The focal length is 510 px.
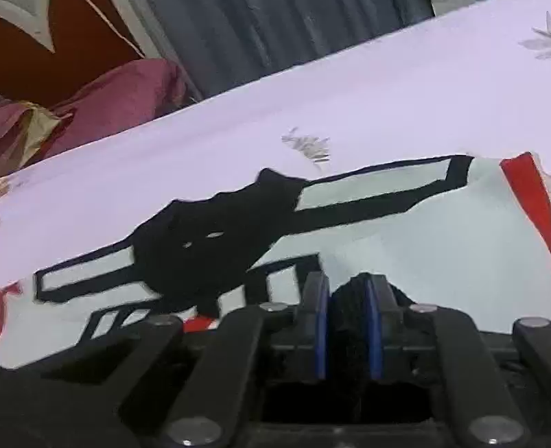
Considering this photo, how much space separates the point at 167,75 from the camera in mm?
1578

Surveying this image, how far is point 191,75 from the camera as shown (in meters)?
1.618

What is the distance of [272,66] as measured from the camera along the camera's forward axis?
1.551 m

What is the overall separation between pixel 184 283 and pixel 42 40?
1.623m

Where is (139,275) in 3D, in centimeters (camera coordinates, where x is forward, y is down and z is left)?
(38.2, 4.0, 10.4)

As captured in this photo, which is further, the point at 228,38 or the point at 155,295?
the point at 228,38

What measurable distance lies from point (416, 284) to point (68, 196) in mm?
430

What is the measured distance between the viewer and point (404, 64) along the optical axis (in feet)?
1.377

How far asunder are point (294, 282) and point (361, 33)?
4.248 feet

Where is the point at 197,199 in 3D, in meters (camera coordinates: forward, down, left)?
(0.422, -0.020, 0.064)

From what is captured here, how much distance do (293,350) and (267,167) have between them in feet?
1.050

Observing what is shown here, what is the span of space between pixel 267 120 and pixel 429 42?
16.4cm

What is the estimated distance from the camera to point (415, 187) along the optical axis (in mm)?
306

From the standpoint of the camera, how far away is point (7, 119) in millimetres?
1489

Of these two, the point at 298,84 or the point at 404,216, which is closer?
the point at 404,216

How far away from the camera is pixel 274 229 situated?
1.137 feet

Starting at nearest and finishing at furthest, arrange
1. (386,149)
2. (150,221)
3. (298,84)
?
(386,149) → (150,221) → (298,84)

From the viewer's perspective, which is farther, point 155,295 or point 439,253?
point 155,295

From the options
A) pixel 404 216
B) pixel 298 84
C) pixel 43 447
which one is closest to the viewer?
pixel 43 447

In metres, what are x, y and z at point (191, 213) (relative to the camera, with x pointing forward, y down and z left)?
(0.403, -0.008, 0.066)

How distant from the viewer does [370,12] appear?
138.1 cm

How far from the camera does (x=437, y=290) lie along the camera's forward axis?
24.9cm
